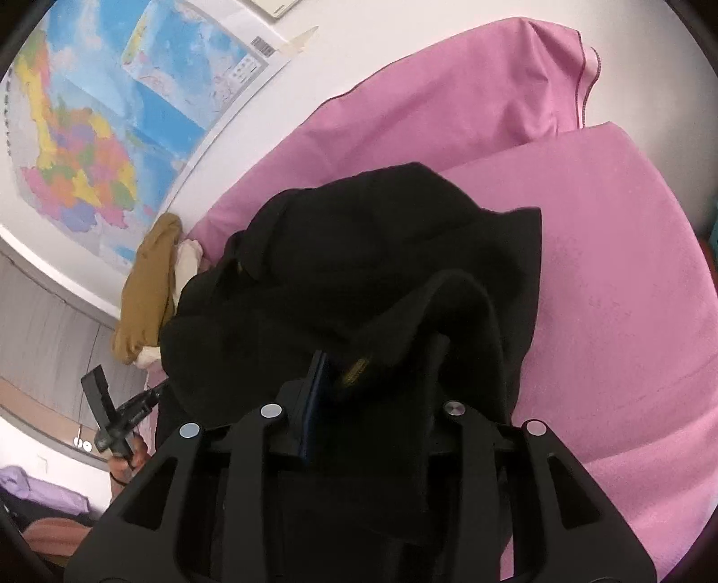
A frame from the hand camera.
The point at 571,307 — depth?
~12.4 cm

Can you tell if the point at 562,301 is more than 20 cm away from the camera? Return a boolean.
false

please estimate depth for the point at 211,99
~23.6 cm

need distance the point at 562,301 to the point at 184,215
~54.5 cm

